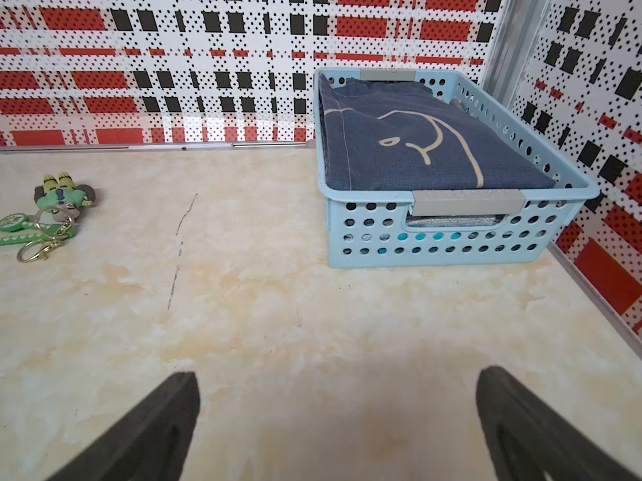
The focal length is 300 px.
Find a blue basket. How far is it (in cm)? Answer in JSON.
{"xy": [377, 236], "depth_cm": 24.0}
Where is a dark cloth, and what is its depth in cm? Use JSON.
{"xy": [365, 165], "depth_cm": 23.6}
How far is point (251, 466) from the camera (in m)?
0.164
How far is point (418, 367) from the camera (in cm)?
20.7
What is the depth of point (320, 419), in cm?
18.2
